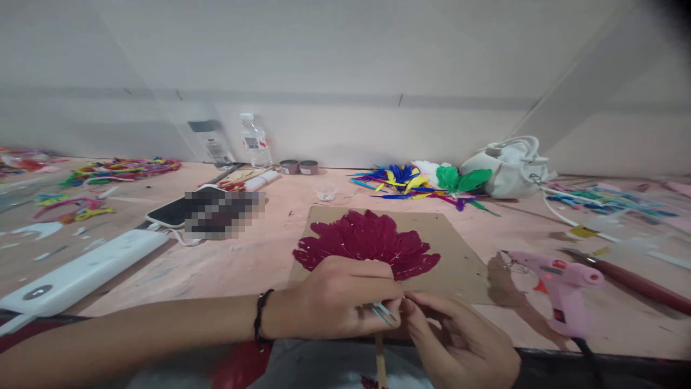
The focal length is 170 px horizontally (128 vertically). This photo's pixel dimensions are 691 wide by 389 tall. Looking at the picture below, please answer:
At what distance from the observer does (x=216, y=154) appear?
1.867ft

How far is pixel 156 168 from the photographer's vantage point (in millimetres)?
577

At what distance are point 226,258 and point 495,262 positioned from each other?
0.463 metres

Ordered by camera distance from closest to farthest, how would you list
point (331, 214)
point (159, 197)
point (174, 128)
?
point (331, 214), point (159, 197), point (174, 128)

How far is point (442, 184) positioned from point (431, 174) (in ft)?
0.191

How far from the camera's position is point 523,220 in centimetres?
41.1

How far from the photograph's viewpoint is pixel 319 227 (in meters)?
0.357

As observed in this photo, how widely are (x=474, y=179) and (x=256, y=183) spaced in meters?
0.620

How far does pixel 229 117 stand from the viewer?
528 millimetres

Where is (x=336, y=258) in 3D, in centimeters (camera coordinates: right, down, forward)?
(-0.3, 8.3, 17.4)

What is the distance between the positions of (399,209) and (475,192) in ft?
0.908

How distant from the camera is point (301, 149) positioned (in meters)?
0.610

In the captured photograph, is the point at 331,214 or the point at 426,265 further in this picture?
the point at 331,214

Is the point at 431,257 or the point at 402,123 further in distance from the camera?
the point at 402,123

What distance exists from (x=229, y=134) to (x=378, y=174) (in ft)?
1.697

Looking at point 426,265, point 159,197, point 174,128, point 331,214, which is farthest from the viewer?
point 174,128

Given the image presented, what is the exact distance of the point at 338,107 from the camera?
1.930ft

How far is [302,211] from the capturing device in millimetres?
413

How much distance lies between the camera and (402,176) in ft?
1.835

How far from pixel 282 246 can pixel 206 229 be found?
0.171m

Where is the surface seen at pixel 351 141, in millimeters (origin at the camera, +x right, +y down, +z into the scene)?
(40, -259, 612)

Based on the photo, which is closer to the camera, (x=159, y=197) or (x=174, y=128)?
(x=159, y=197)

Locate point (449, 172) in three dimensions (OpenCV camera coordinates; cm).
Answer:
(33.3, -9.8, 52.5)
